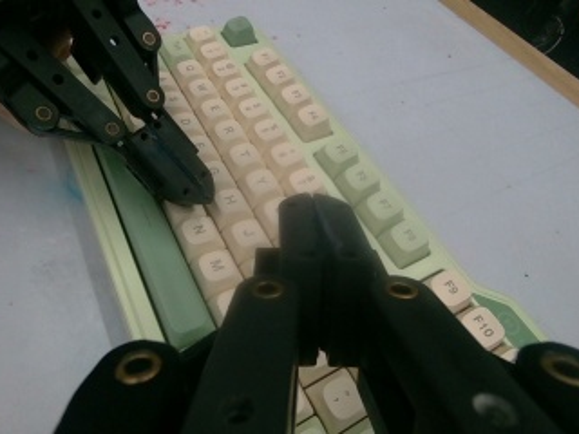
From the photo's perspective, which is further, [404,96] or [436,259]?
[404,96]

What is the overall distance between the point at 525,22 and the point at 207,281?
5.974ft

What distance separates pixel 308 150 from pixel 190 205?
0.242 feet

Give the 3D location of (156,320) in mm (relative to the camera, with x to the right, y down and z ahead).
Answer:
(-51, 40, 151)

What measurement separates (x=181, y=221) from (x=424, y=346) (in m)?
0.131

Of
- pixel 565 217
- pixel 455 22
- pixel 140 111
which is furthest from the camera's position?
pixel 455 22

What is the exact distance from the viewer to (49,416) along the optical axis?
0.143m

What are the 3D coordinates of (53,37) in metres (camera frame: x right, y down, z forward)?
(-0.092, -0.070, 0.150)

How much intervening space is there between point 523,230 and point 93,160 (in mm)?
255

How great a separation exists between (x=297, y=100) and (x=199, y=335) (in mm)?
140

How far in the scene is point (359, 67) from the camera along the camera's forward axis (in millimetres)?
328

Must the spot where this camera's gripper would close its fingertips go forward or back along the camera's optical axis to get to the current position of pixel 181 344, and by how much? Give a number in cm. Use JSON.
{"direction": "forward", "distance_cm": 3.0}

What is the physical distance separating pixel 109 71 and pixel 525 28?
71.92 inches

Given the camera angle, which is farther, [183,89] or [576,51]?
[576,51]

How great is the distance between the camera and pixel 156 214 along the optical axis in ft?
0.561

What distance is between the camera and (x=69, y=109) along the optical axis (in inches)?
5.38

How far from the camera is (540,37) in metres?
1.586

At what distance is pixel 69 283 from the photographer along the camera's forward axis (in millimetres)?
173

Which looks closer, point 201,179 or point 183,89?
point 201,179

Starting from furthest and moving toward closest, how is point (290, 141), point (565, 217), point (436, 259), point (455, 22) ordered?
point (455, 22)
point (565, 217)
point (290, 141)
point (436, 259)

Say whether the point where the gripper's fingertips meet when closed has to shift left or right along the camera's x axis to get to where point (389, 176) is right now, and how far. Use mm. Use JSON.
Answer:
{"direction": "right", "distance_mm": 59}

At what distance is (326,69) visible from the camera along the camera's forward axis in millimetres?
318

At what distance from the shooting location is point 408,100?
0.314 meters

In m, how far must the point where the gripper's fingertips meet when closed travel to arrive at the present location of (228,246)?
0.069

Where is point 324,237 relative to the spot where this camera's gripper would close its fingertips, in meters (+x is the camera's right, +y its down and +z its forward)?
(0.002, -0.002, -0.023)

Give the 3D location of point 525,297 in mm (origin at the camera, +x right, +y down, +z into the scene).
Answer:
(131, 45, 221)

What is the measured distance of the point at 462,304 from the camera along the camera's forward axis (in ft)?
0.539
